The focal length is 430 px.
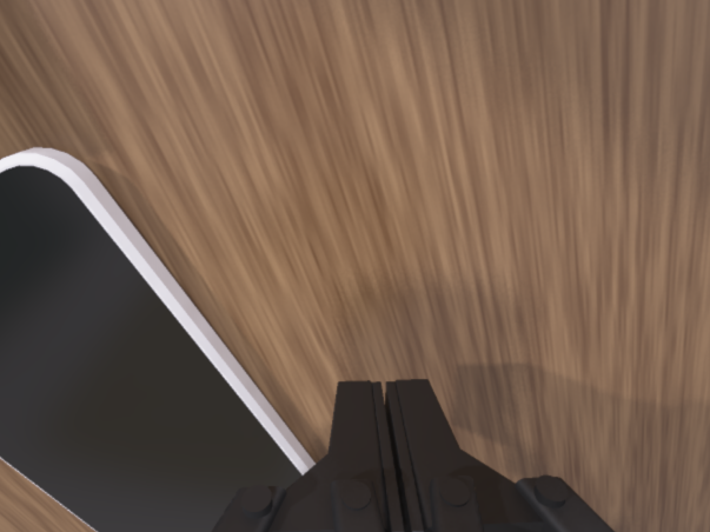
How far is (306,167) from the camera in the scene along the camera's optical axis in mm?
96

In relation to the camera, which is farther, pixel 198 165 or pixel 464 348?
pixel 464 348

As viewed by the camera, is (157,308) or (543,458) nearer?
(157,308)

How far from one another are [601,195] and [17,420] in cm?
16.3

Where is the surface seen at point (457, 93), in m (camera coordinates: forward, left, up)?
(0.091, -0.022, 0.037)

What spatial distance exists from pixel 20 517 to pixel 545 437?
0.182 m

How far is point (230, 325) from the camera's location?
11.4cm

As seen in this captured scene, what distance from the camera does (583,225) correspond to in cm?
10.8

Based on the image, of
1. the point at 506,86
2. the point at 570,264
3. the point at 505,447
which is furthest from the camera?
the point at 505,447

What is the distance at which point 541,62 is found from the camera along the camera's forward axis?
90 mm

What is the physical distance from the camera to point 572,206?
0.345 ft

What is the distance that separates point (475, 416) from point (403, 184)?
8.1cm

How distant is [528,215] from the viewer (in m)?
0.106

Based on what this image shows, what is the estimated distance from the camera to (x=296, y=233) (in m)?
0.103

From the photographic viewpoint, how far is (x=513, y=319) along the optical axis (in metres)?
0.120

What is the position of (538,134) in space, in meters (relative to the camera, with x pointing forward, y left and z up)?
(0.097, -0.041, 0.029)

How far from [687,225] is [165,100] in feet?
0.418
